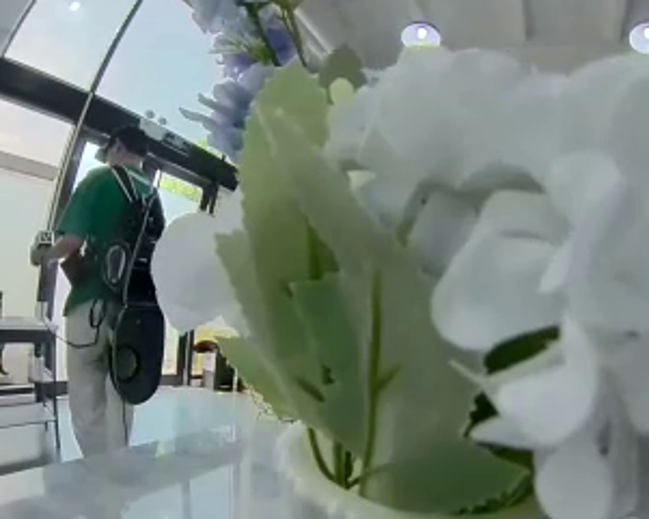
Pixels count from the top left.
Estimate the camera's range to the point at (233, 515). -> 0.342 m
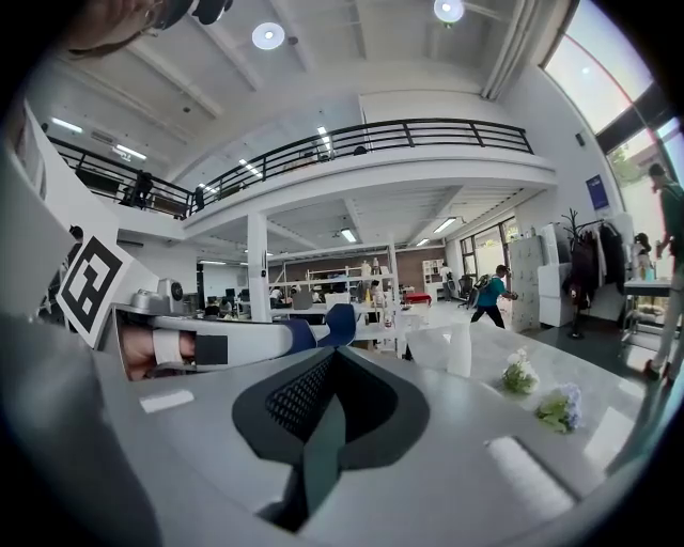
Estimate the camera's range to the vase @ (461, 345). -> 0.475 m
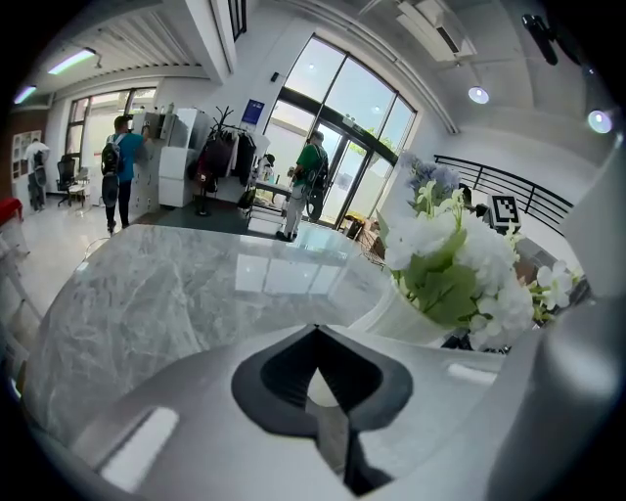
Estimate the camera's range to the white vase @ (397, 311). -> 0.108 m
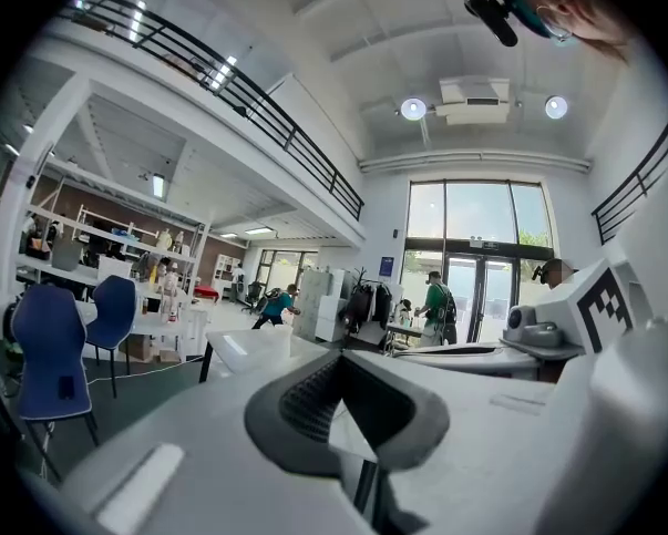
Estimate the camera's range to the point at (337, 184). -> 3.583 m
